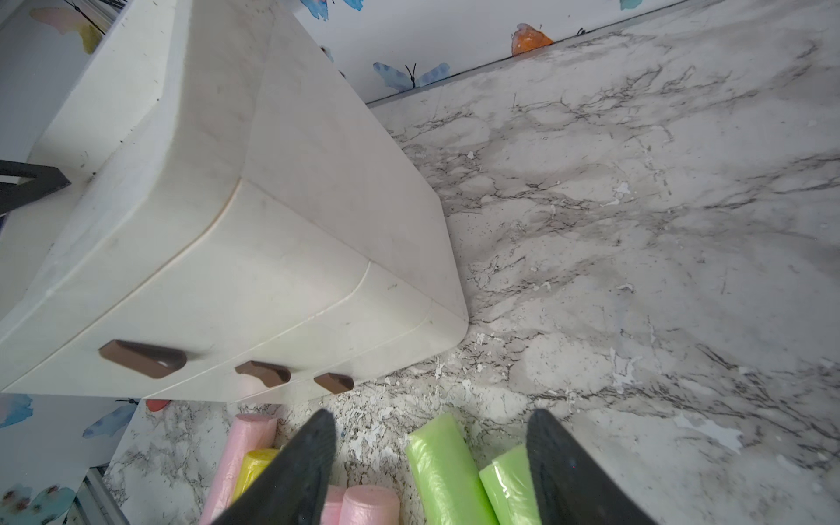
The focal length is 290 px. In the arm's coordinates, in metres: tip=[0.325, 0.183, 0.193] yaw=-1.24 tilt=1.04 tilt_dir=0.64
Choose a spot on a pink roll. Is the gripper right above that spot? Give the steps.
Pink roll: at (372, 504)
Where the gripper would land: (528, 432)
Offset right in the picture ≈ -0.123 m
Offset up in the picture ≈ -0.049 m
Picture right, in the arm's axes = (cos(yaw), sin(yaw)) = (cos(-1.24), sin(-1.24)) = (0.325, -0.946)
Picture up, in the arm's axes = (-sin(yaw), cos(yaw)) = (0.946, 0.325)
Move = offset right × picture right + offset up × picture up = -0.123 × (0.325, -0.946) + (-0.049) × (0.946, 0.325) = (-0.086, 0.100) m
Target = tip + move = (0.325, 0.183) + (-0.086, 0.100) = (0.239, 0.283) m
Distance to move = √((-0.086)² + 0.100²) = 0.132 m
Lined up (within 0.02 m)? 0.132 ≥ 0.02, so no
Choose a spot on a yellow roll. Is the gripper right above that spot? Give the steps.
Yellow roll: at (258, 458)
Where the gripper would land: (528, 432)
Offset right in the picture ≈ -0.271 m
Offset up in the picture ≈ -0.025 m
Picture right, in the arm's axes = (cos(yaw), sin(yaw)) = (cos(-1.24), sin(-1.24)) = (0.325, -0.946)
Picture up, in the arm's axes = (-sin(yaw), cos(yaw)) = (0.946, 0.325)
Move = offset right × picture right + offset up × picture up = -0.271 × (0.325, -0.946) + (-0.025) × (0.946, 0.325) = (-0.112, 0.248) m
Target = tip + move = (0.325, 0.183) + (-0.112, 0.248) = (0.213, 0.431) m
Distance to move = √((-0.112)² + 0.248²) = 0.272 m
Lined up (within 0.02 m)? 0.272 ≥ 0.02, so no
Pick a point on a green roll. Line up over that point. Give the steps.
Green roll: at (444, 471)
Where the gripper would land: (528, 432)
Offset right in the picture ≈ -0.057 m
Offset up in the picture ≈ -0.025 m
Picture right, in the arm's axes = (cos(yaw), sin(yaw)) = (cos(-1.24), sin(-1.24)) = (0.325, -0.946)
Picture up, in the arm's axes = (-sin(yaw), cos(yaw)) = (0.946, 0.325)
Move = offset right × picture right + offset up × picture up = -0.057 × (0.325, -0.946) + (-0.025) × (0.946, 0.325) = (-0.042, 0.046) m
Target = tip + move = (0.325, 0.183) + (-0.042, 0.046) = (0.283, 0.229) m
Distance to move = √((-0.042)² + 0.046²) = 0.062 m
Lined up to begin with (within 0.02 m)? 0.062 ≥ 0.02, so no
